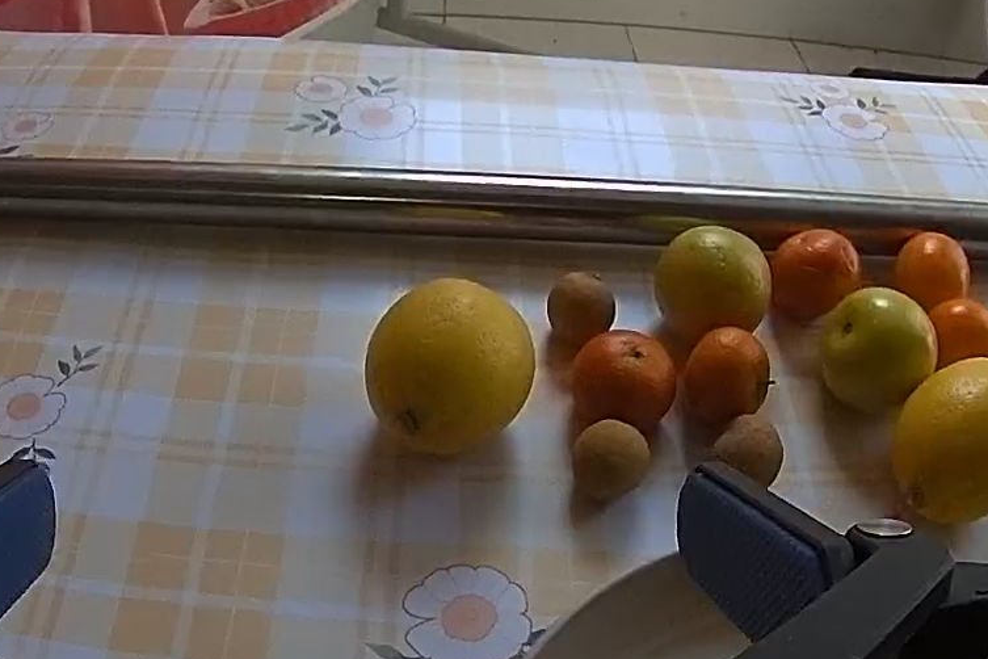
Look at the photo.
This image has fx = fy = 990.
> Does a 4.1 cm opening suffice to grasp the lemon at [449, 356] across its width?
no
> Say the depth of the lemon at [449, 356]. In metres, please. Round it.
approximately 0.31 m
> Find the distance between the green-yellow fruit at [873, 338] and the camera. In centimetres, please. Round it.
approximately 33 cm
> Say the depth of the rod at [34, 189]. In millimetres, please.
approximately 417 mm
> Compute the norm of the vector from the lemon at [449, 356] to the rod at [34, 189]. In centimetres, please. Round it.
approximately 21 cm
